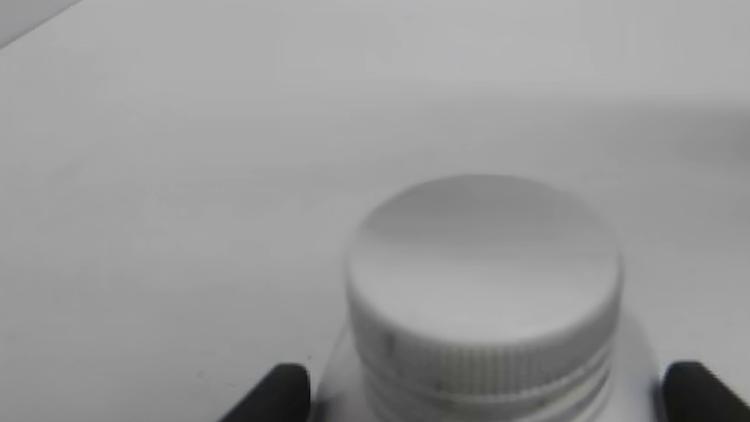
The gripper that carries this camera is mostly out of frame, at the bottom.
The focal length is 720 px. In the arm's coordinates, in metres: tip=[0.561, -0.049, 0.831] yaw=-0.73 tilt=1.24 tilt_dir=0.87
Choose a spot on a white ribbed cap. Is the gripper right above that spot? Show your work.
White ribbed cap: pixel (486, 277)
Where the gripper would land: (487, 419)
Gap right in the picture ~ 0.002 m
Gap up in the picture ~ -0.004 m
Picture right, in the arm's axes = (cos(yaw), sin(yaw)) = (cos(-0.73), sin(-0.73)) = (0.745, -0.667)
Picture up, in the arm's axes = (-sin(yaw), cos(yaw)) = (0.667, 0.745)
Move = gap right * picture right + gap up * picture up = 0.002 * (0.745, -0.667) + (-0.004) * (0.667, 0.745) = (-0.001, -0.004) m
Target = tip + move = (0.561, -0.049) + (-0.001, -0.004) = (0.560, -0.053) m
Length of the move = sqrt((-0.001)**2 + (-0.004)**2) = 0.004 m
Lined up (within 0.02 m)? 0.004 < 0.02, so yes
